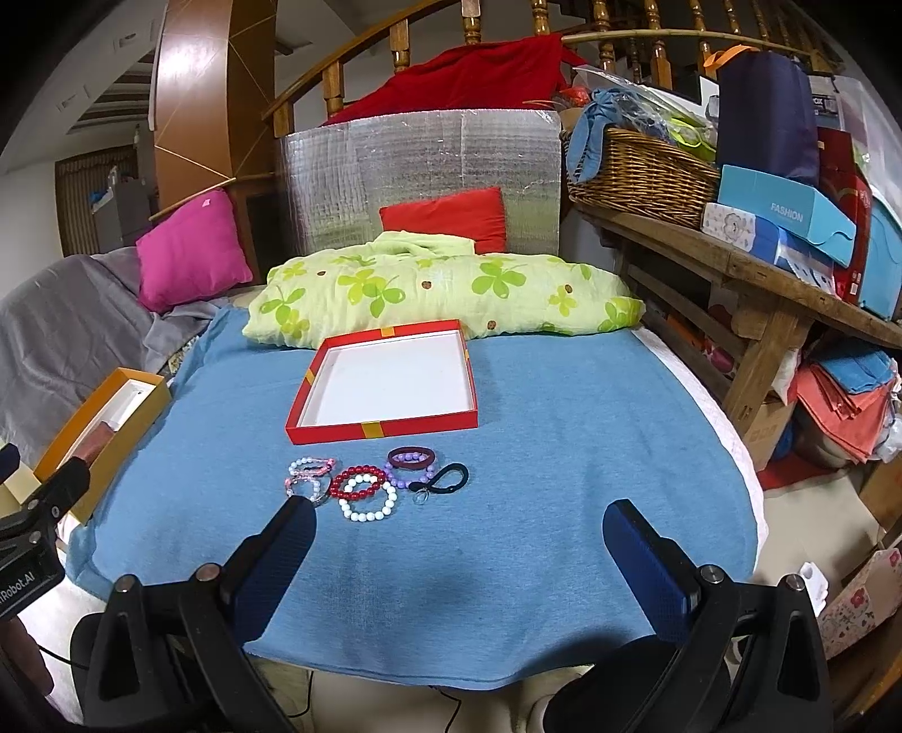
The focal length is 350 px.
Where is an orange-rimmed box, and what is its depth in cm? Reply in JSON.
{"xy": [396, 380], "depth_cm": 55.1}
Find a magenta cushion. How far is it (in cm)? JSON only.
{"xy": [192, 258], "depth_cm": 73.6}
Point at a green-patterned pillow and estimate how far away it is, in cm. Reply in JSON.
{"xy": [399, 278], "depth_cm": 65.1}
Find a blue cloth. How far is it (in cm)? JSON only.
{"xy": [493, 583], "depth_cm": 29.4}
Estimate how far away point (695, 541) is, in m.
0.296
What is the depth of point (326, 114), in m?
0.907
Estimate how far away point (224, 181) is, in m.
0.776
